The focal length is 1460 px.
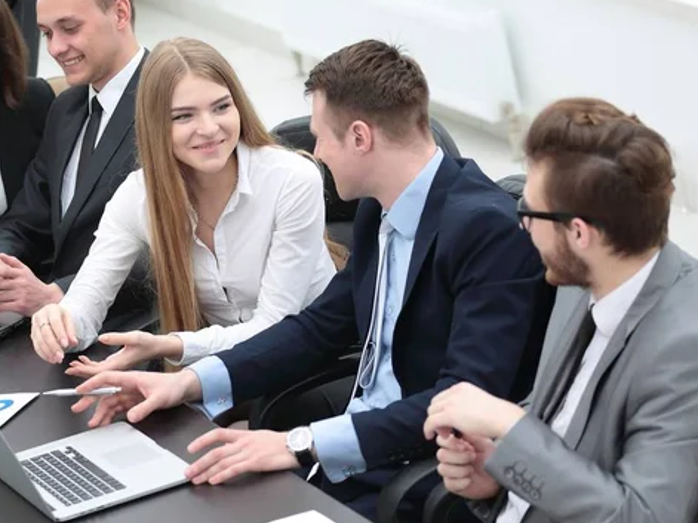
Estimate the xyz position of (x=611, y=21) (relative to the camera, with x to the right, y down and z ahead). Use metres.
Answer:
(1.01, -0.93, 5.63)

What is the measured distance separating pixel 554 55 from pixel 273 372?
3.44 m

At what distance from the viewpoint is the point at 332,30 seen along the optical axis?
7.13m

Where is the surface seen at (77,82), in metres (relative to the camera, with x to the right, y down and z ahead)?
(-0.70, -0.46, 3.74)

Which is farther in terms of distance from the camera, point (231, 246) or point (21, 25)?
point (21, 25)

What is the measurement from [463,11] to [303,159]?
322 centimetres

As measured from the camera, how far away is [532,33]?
240 inches

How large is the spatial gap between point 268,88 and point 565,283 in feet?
17.8

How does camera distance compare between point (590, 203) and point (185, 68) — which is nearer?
point (590, 203)

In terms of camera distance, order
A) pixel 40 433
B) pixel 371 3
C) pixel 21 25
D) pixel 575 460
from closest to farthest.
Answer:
pixel 575 460
pixel 40 433
pixel 21 25
pixel 371 3

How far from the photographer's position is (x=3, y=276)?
3.20 m

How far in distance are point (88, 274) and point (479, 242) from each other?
1.02m

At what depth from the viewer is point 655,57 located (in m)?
5.48

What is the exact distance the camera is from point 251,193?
3195mm

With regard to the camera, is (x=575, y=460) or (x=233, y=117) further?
(x=233, y=117)

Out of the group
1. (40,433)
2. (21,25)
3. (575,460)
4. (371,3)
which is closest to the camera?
(575,460)

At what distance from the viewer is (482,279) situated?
2.61 meters

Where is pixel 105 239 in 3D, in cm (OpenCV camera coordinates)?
(-55, -5, 329)

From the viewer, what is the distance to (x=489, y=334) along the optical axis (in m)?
2.57

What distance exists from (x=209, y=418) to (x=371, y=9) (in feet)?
13.9

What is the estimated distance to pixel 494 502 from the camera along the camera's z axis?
7.92ft

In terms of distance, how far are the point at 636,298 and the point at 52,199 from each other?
2033mm

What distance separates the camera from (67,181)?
377cm
